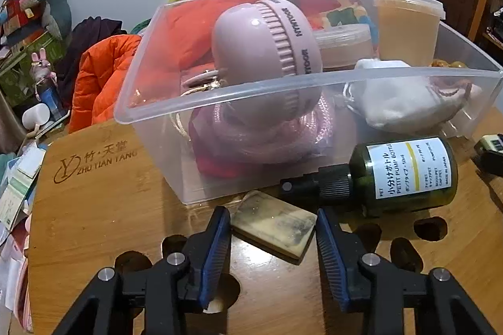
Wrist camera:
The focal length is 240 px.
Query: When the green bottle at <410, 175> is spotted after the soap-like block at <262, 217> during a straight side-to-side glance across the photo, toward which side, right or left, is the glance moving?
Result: Right
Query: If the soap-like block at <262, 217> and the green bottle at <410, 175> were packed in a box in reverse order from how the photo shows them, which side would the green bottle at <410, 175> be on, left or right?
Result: Left
